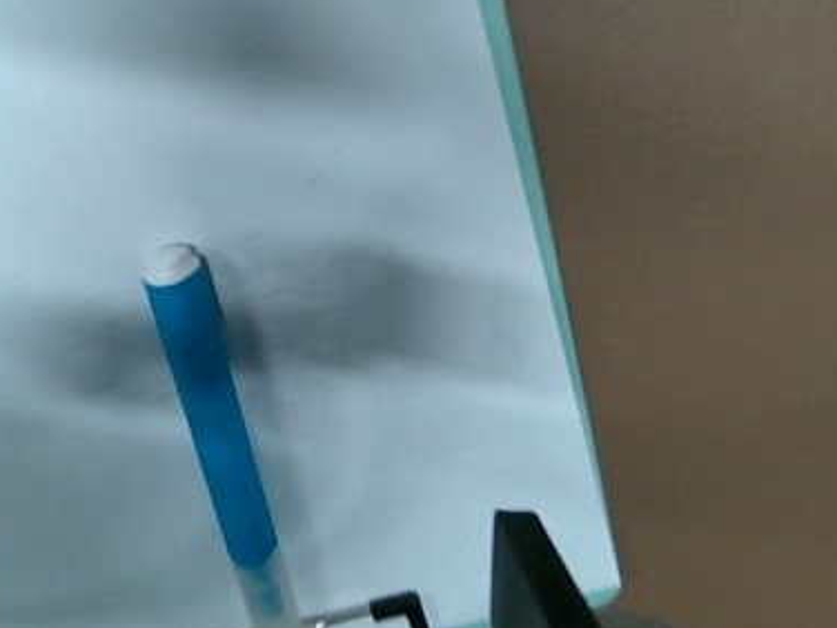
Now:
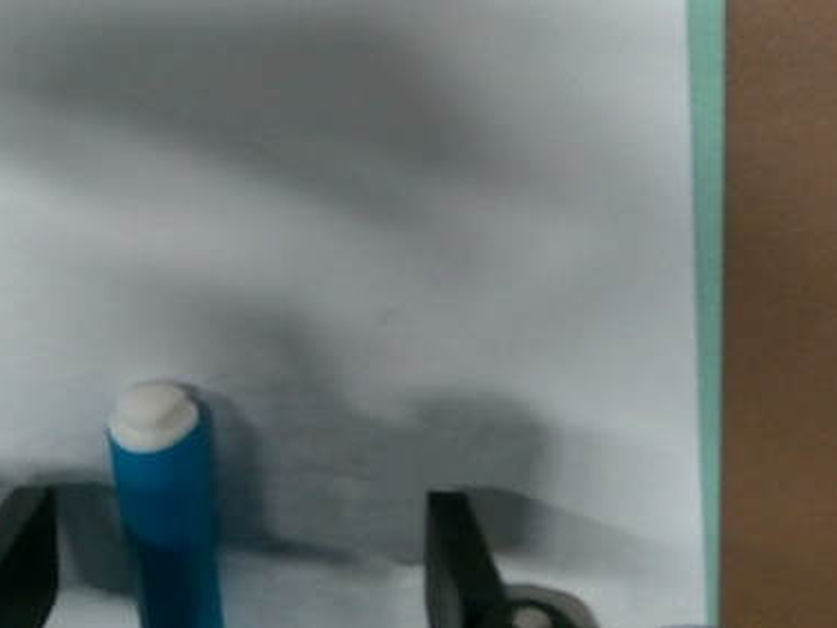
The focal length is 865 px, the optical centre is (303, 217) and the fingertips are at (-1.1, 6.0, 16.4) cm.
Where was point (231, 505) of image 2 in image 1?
[232, 323]
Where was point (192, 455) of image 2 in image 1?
[200, 289]
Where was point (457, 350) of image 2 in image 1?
[363, 201]
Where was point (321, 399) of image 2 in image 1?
[279, 243]
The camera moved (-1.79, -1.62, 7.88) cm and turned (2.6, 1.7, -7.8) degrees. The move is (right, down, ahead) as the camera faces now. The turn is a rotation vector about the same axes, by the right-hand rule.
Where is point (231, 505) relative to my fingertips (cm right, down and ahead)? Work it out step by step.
Match in image 1: (232, 323)
Lens distortion: small
Corrected for the turn = (232, 323) rotated by (-2.6, -1.7, 7.8) degrees = (189, 351)
Parallax in y = 351 − 505 = -154 px
Pixels from centre = 351 − 217 = 134 px
Depth = (focal length × move down − pixels from centre × move ahead) ÷ parallax = (865 × (-1.62) − 134 × 7.88) ÷ (-154) = (-1401.3 − 1055.92) ÷ (-154) = -2457.22 ÷ (-154) = 16.0 cm
Right of the camera = (x − centre x) × depth ÷ focal length = (231 − 303) × 16.0 ÷ 865 = -1.3 cm
Down from the camera = (y − centre y) × depth ÷ focal length = (505 − 217) × 16.0 ÷ 865 = 5.3 cm
From the fingertips = (right, down, depth) − fingertips = (-1.3, 5.3, 16.0) − (-1.1, 6.0, 16.4) = (-0.2, -0.7, -0.4) cm
Between the fingers? yes
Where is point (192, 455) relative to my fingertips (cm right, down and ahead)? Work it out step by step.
Match in image 1: (200, 289)
Lens distortion: small
Corrected for the turn = (200, 289) rotated by (-2.6, -1.7, 7.8) degrees = (162, 312)
Parallax in y = 312 − 455 = -143 px
Pixels from centre = 312 − 217 = 95 px
Depth = (focal length × move down − pixels from centre × move ahead) ÷ parallax = (865 × (-1.62) − 95 × 7.88) ÷ (-143) = (-1401.3 − 748.6) ÷ (-143) = -2149.9 ÷ (-143) = 15.0 cm
Right of the camera = (x − centre x) × depth ÷ focal length = (192 − 303) × 15.0 ÷ 865 = -1.9 cm
Down from the camera = (y − centre y) × depth ÷ focal length = (455 − 217) × 15.0 ÷ 865 = 4.1 cm
From the fingertips = (right, down, depth) − fingertips = (-1.9, 4.1, 15.0) − (-1.1, 6.0, 16.4) = (-0.8, -1.9, -1.4) cm
Between the fingers? no
